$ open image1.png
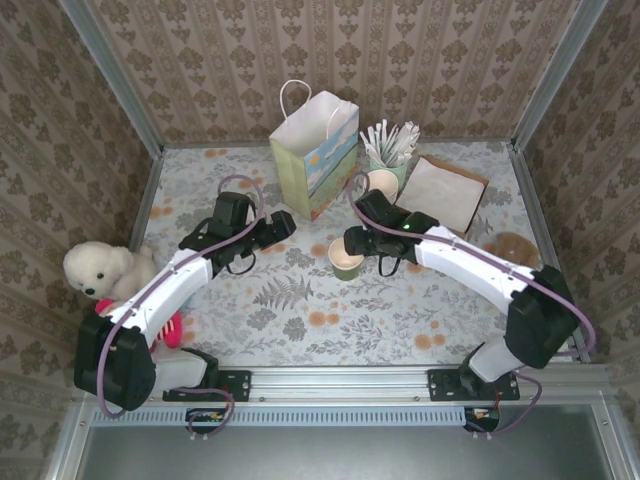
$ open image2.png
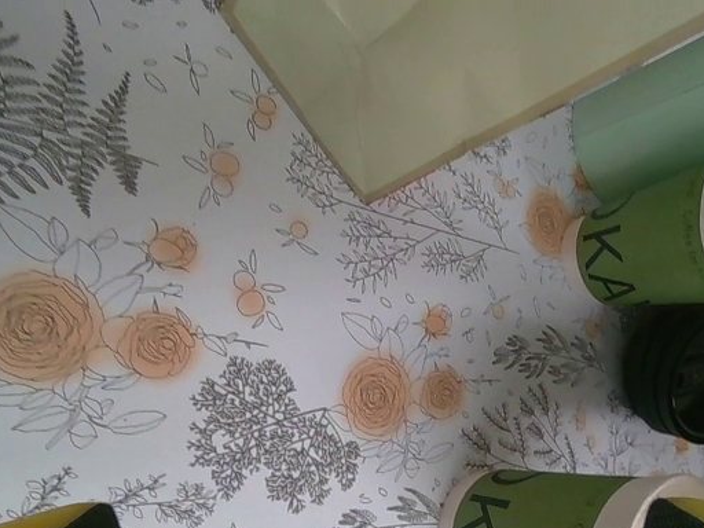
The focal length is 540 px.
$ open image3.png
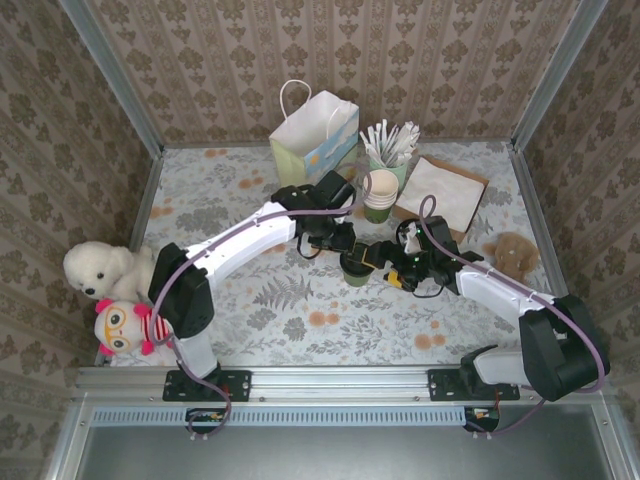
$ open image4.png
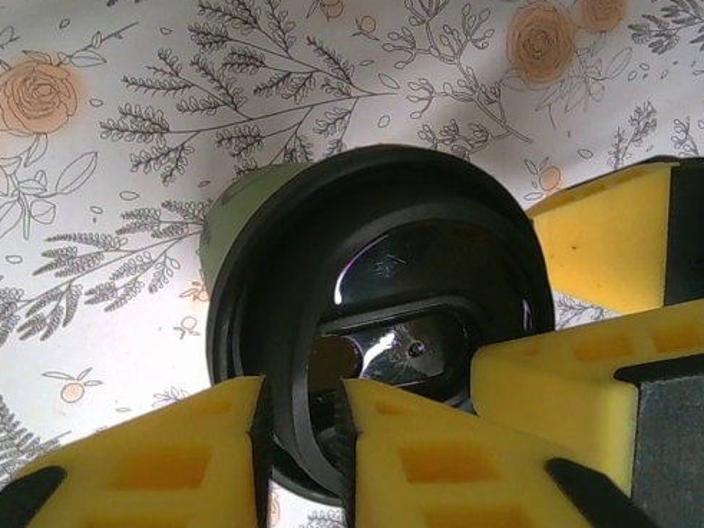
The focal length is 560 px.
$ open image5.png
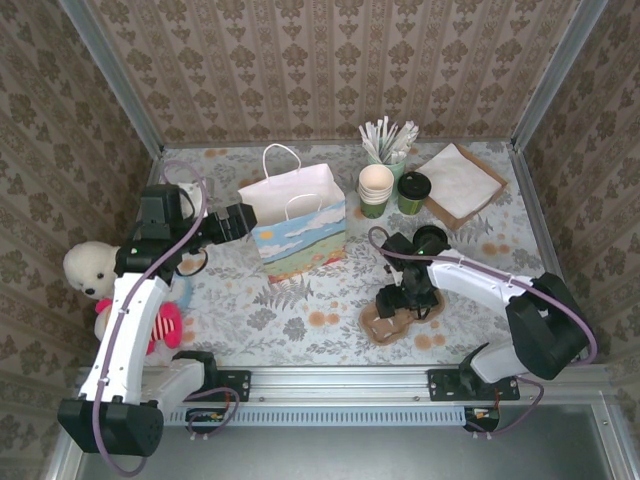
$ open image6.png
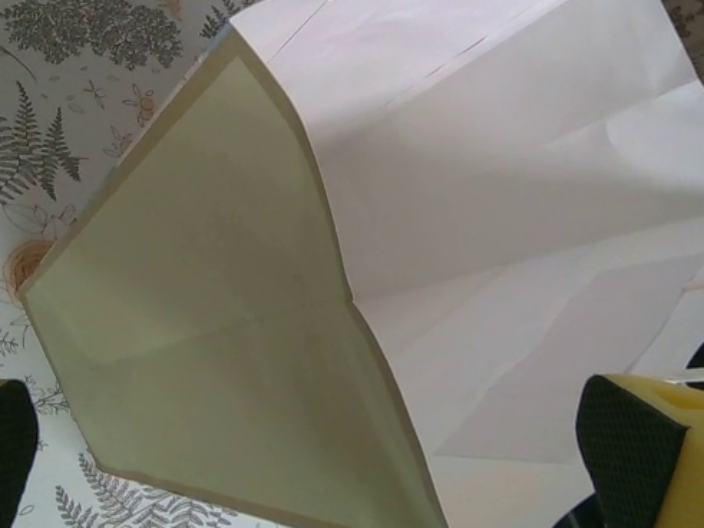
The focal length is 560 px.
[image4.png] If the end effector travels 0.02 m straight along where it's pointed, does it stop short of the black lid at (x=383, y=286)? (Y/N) Y
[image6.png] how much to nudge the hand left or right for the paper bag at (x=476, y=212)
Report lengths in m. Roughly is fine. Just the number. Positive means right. +0.10
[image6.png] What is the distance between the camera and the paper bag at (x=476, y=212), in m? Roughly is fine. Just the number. 0.30
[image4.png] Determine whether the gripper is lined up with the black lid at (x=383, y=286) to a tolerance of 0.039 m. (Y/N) Y
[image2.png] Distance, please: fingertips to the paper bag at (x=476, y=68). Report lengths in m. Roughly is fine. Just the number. 0.15
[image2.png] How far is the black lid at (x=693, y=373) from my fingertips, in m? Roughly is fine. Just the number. 0.38
